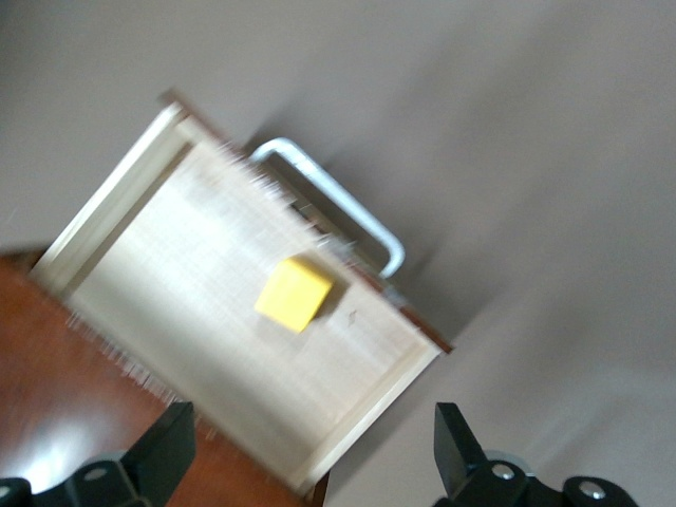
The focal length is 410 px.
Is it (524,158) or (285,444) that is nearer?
(285,444)

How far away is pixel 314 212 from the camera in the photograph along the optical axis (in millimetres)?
512

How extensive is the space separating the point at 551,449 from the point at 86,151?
28.18 inches

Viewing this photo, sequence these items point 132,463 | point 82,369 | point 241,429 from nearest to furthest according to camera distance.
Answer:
point 132,463 → point 82,369 → point 241,429

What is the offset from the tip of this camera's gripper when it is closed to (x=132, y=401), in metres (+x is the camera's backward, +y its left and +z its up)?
(-0.171, 0.162, -0.057)

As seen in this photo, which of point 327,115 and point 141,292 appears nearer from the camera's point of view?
point 141,292

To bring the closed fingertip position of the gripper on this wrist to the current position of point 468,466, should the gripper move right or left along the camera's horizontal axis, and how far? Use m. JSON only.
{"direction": "right", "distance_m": 0.045}

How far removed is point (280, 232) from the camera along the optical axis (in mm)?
403

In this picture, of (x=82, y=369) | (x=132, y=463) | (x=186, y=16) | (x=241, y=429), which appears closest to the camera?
(x=132, y=463)

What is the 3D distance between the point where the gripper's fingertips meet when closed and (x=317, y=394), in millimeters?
264

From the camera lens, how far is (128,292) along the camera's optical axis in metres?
0.403

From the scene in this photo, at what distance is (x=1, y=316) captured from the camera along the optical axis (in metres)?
0.338

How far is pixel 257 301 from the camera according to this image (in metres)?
0.410

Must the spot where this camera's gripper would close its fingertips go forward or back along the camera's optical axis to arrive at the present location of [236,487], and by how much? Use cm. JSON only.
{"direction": "forward", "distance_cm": 17.2}

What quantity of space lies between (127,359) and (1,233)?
0.386 m

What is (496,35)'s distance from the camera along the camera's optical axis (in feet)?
1.532

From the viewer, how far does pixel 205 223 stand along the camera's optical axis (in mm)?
408

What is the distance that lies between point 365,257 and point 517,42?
0.995ft

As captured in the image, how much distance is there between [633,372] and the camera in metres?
0.497

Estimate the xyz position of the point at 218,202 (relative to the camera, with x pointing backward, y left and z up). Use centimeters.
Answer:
(-40.4, 12.2, 5.5)

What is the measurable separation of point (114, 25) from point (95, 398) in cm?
45.0

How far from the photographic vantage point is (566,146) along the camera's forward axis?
1.555 ft

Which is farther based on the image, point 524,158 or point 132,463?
point 524,158

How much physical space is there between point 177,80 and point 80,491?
0.516 metres

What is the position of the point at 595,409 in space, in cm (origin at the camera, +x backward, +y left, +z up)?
(-50.7, -31.7, -18.9)

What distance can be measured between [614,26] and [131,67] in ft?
1.882

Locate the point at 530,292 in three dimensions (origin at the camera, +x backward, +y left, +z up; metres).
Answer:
(-0.498, -0.231, -0.041)
